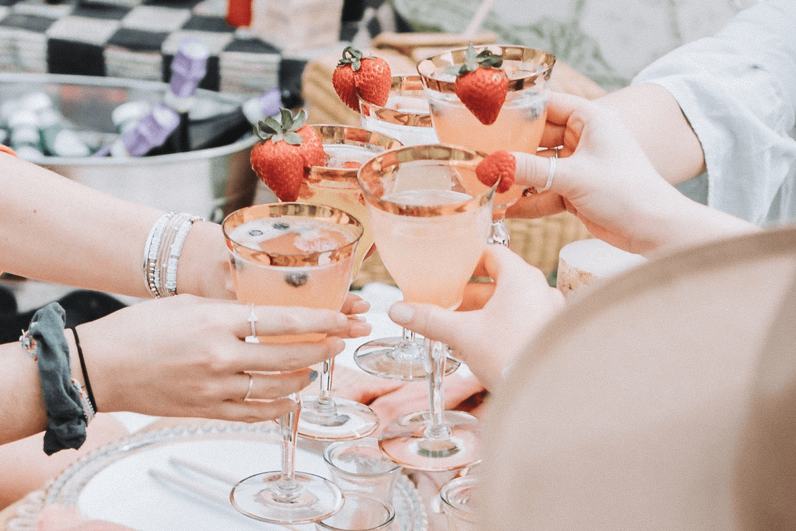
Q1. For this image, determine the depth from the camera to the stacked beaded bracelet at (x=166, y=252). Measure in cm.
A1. 79.1 cm

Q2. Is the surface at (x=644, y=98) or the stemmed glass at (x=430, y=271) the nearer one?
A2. the stemmed glass at (x=430, y=271)

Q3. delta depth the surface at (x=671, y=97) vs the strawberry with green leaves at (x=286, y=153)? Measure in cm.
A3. 28.5 cm

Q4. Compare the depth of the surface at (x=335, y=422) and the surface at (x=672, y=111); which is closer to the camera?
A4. the surface at (x=335, y=422)

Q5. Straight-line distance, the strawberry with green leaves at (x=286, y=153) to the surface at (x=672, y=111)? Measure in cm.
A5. 39.2 cm

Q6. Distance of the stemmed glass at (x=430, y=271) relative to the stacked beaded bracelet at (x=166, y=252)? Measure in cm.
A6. 22.8 cm

